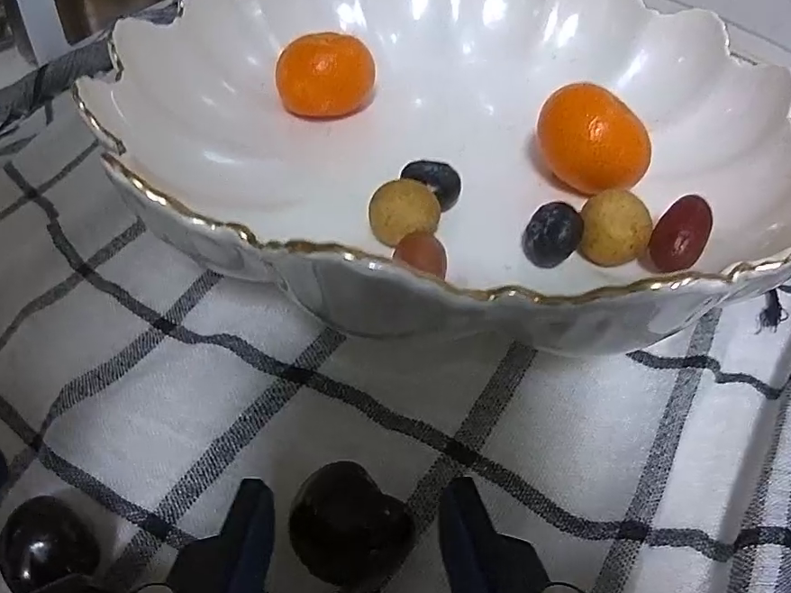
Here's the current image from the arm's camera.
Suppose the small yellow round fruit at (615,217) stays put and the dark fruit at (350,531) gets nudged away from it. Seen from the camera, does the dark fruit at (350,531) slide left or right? Left.
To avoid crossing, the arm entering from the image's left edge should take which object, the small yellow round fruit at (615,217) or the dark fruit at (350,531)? The dark fruit.
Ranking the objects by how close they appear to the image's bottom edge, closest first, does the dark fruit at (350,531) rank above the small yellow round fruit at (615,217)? Yes.
